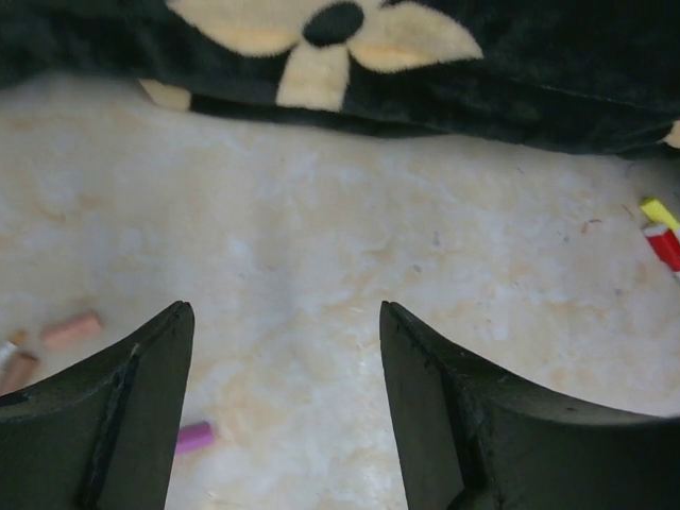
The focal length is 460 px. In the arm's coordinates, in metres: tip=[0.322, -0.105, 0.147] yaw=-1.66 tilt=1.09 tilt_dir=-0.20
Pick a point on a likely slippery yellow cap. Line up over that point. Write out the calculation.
Likely slippery yellow cap: at (651, 206)
Where the gripper would land: (242, 331)
Error right in the image ≈ 0.314 m
Error up in the image ≈ 0.096 m
Image right, in the arm's axes = (cos(yaw), sin(yaw)) = (cos(-1.66), sin(-1.66)) = (-0.089, -0.996)
Image up, in the arm's axes = (-sin(yaw), cos(yaw)) = (0.996, -0.089)
Move = error right * image right + error up * image up = 0.314 * (-0.089, -0.996) + 0.096 * (0.996, -0.089) = (0.068, -0.321) m
Target = tip + move = (0.322, -0.105) + (0.068, -0.321) = (0.390, -0.426) m
Length of the move = sqrt(0.068^2 + (-0.321)^2) = 0.328 m
Lined up before the move (within 0.02 m)? 0.328 >= 0.02, so no
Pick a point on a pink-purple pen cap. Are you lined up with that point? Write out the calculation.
Pink-purple pen cap: at (194, 435)
Where the gripper would land: (242, 331)
Error right in the image ≈ -0.026 m
Error up in the image ≈ -0.058 m
Image right, in the arm's axes = (cos(yaw), sin(yaw)) = (cos(-1.66), sin(-1.66)) = (-0.089, -0.996)
Image up, in the arm's axes = (-sin(yaw), cos(yaw)) = (0.996, -0.089)
Move = error right * image right + error up * image up = -0.026 * (-0.089, -0.996) + (-0.058) * (0.996, -0.089) = (-0.055, 0.031) m
Target = tip + move = (0.322, -0.105) + (-0.055, 0.031) = (0.267, -0.074) m
Length of the move = sqrt((-0.055)^2 + 0.031^2) = 0.063 m
Lined up (within 0.02 m)? 0.063 >= 0.02, so no
